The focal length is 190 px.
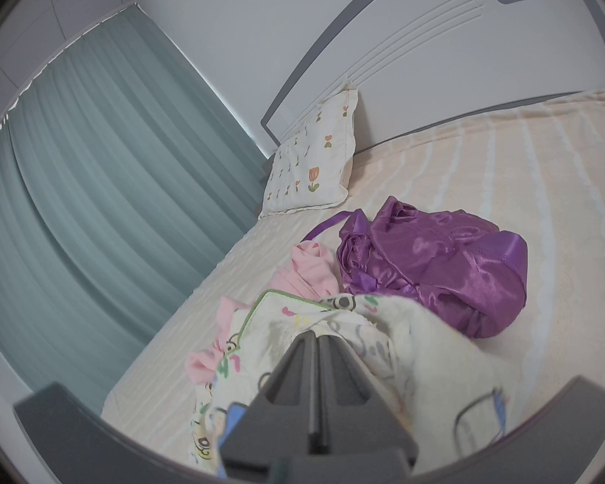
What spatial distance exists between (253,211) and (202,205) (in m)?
0.383

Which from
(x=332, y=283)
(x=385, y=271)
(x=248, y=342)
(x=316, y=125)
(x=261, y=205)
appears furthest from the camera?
(x=261, y=205)

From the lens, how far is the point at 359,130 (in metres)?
0.625

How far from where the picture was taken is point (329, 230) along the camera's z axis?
1.339ft

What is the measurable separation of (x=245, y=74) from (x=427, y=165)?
41.11 inches

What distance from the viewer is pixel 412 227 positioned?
0.192 meters

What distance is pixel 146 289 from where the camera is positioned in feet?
3.485

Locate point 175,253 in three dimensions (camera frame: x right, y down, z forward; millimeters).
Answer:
(-864, 83, 1148)

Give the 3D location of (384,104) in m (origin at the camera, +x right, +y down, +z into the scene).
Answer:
(0.257, -0.435, 0.480)

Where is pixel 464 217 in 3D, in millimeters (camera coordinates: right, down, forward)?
(173, -25, 160)

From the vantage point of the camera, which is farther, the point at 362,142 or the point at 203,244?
the point at 203,244

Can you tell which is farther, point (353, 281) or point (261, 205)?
point (261, 205)

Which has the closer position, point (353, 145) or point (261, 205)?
point (353, 145)

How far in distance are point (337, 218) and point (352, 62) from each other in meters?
0.511

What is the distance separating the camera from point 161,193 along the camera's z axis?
1.068 meters

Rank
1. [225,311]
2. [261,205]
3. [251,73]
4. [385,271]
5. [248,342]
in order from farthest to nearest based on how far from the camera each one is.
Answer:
1. [261,205]
2. [251,73]
3. [225,311]
4. [385,271]
5. [248,342]

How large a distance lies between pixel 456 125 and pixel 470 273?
488 mm

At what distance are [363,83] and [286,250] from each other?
578 millimetres

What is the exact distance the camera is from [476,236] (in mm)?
135

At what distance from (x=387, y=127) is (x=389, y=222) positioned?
1.656 feet

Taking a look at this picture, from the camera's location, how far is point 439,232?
163 mm

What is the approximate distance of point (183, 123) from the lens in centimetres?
107.1

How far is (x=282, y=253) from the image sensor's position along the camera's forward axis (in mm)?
505
